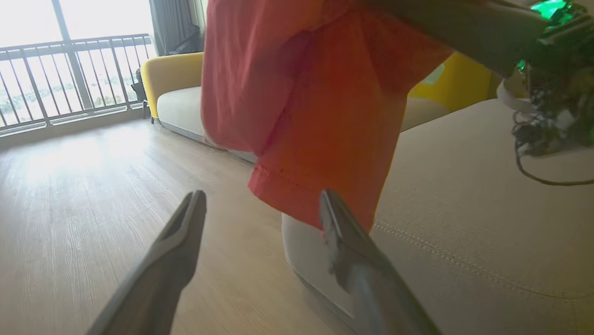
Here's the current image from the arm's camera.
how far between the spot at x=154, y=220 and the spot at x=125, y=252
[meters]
about 0.19 metres
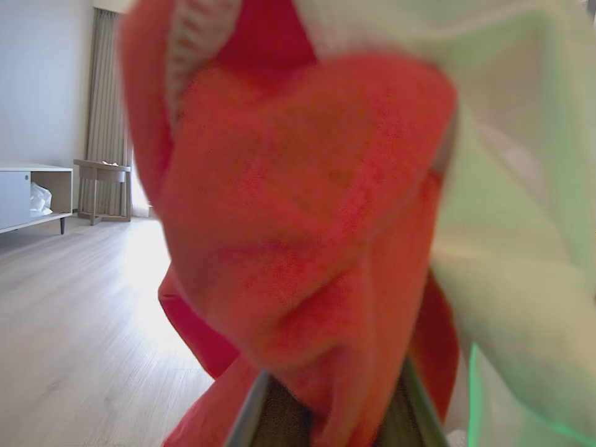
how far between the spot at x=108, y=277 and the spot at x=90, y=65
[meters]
about 2.43 metres
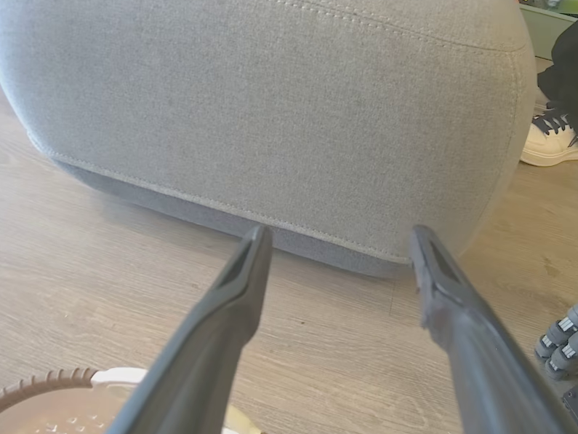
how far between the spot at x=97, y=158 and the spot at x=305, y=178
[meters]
about 0.26 metres
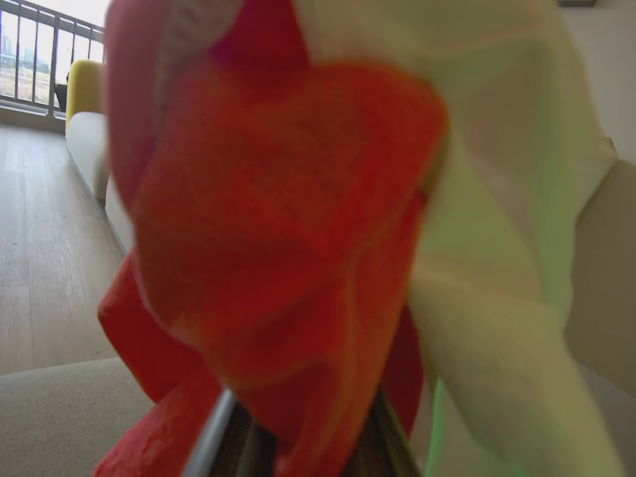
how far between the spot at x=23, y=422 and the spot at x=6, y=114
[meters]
about 3.20 metres
